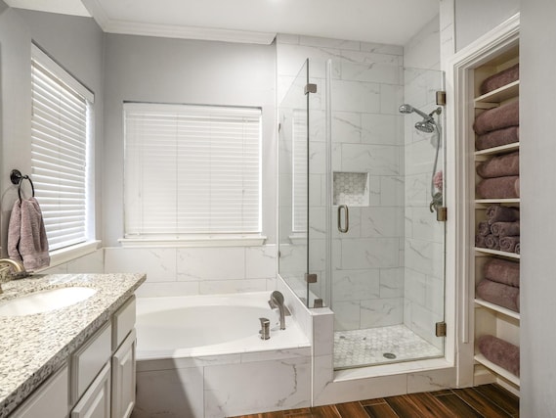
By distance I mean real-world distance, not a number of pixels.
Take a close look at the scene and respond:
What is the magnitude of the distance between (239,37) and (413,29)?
148 centimetres

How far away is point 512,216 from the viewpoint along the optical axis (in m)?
1.81

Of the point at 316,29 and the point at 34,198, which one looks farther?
the point at 316,29

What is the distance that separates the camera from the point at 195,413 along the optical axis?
1704mm

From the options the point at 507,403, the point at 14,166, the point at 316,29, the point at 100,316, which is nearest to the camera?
the point at 100,316

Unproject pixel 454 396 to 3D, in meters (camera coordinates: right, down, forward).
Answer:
(1.09, 1.16, 1.92)

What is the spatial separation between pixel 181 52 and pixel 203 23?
0.31 meters

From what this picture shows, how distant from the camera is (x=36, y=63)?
5.69ft

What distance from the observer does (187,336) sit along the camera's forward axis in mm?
2370

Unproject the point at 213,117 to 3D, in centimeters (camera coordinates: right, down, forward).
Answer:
(-57, -80, 270)

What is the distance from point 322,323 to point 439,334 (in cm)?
88

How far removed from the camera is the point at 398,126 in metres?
2.20

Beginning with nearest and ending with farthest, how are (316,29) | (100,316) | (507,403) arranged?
1. (100,316)
2. (507,403)
3. (316,29)

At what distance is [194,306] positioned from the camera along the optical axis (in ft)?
8.01

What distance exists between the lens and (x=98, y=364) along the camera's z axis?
1059mm

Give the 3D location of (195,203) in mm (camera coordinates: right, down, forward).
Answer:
(-719, -51, 2669)

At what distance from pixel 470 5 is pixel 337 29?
1046 millimetres

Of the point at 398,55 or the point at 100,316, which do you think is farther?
the point at 398,55

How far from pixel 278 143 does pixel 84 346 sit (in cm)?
216

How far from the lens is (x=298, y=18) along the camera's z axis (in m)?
2.43

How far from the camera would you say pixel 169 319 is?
236 cm

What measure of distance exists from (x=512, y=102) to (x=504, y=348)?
4.67 ft

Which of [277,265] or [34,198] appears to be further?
[277,265]
